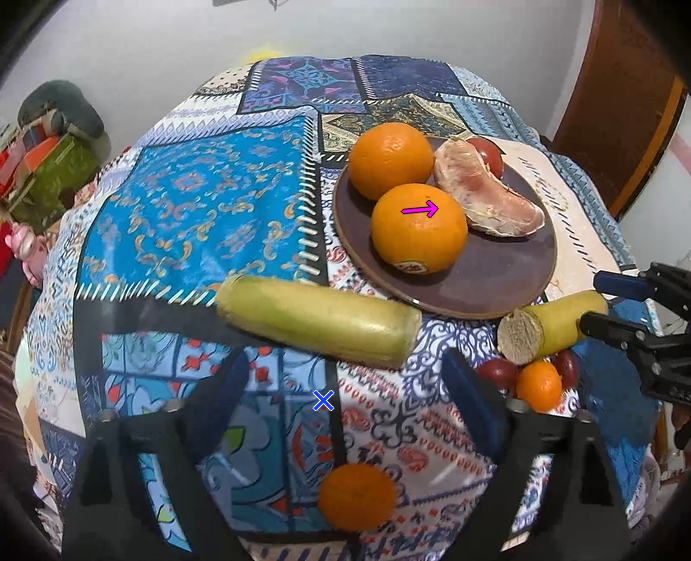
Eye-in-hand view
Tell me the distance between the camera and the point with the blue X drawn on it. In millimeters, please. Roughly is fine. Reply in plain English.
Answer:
The depth is 135 mm.
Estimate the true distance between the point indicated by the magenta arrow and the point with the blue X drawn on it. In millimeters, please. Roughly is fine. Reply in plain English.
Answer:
Roughly 126 mm.
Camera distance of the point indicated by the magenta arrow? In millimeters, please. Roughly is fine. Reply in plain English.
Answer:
Roughly 146 mm from the viewpoint.
